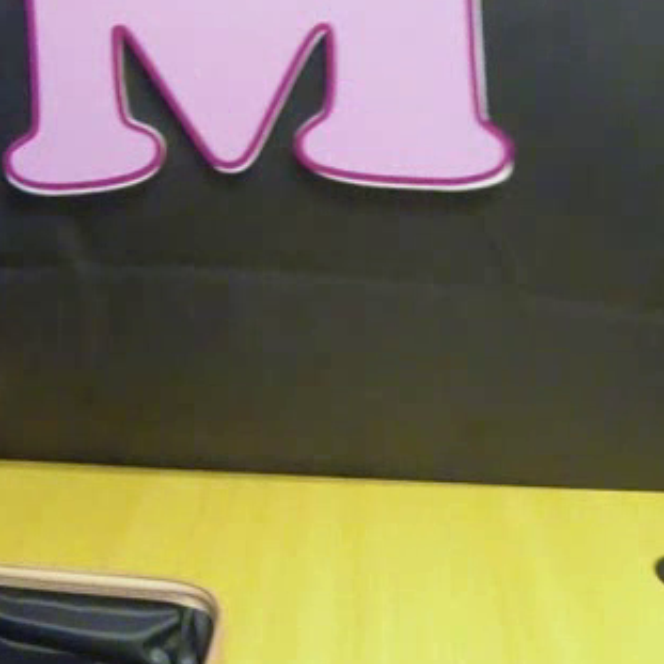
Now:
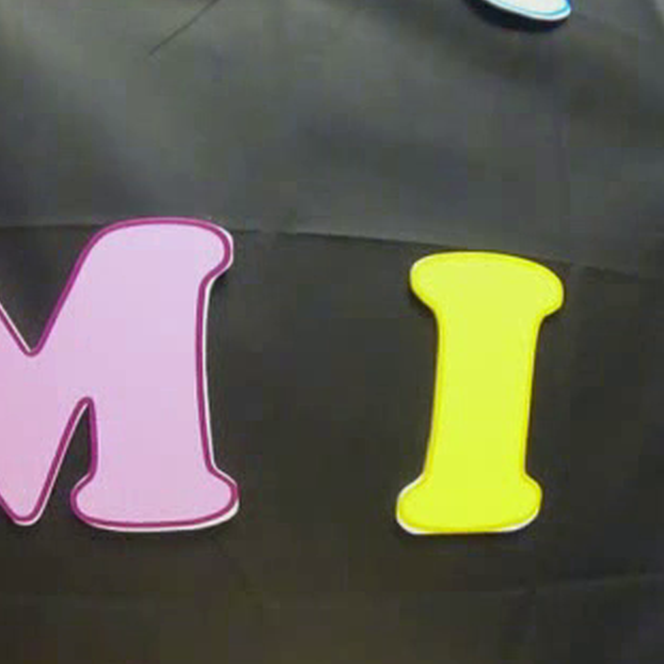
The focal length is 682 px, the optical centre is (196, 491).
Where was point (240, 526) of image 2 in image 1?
[507, 195]
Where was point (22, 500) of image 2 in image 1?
[229, 141]
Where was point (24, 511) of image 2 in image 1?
[231, 154]
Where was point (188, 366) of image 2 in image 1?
[455, 7]
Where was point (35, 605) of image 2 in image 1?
[228, 284]
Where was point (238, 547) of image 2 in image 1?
[499, 224]
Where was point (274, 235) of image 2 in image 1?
out of view
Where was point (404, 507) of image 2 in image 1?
out of view
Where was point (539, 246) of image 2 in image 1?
out of view
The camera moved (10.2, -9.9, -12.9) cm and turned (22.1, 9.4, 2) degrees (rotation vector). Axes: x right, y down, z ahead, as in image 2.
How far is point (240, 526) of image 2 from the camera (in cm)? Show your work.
In image 1: (507, 195)
Lens distortion: too large to triangulate
Depth by eye: about 63.6 cm
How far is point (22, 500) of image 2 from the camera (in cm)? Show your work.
In image 1: (229, 141)
Lens distortion: too large to triangulate
Depth by eye: about 60.5 cm
